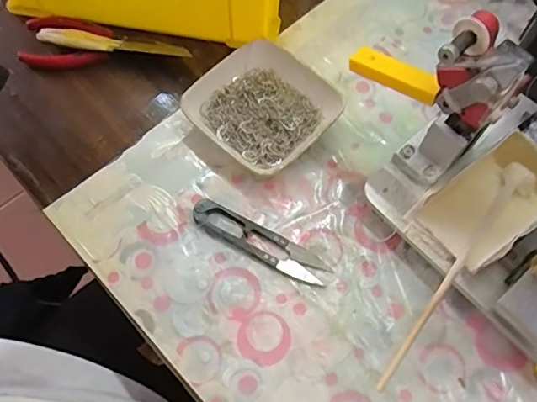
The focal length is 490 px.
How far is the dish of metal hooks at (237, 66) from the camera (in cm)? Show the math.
Edges: (218, 63), (307, 148)
Actual size ≈ 9.4 cm
Size in the image = √((307 - 218)² + (148 - 63)²) = 123 px
Distance from the camera = focal length · actual size / size in the image = 490 · 9.4 / 123 = 37.4 cm
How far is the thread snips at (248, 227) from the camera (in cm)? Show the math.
Edges: (193, 208), (322, 281)
Actual size ≈ 10.2 cm
Size in the image = √((322 - 193)² + (281 - 208)²) = 148 px
Distance from the camera = focal length · actual size / size in the image = 490 · 10.2 / 148 = 33.8 cm
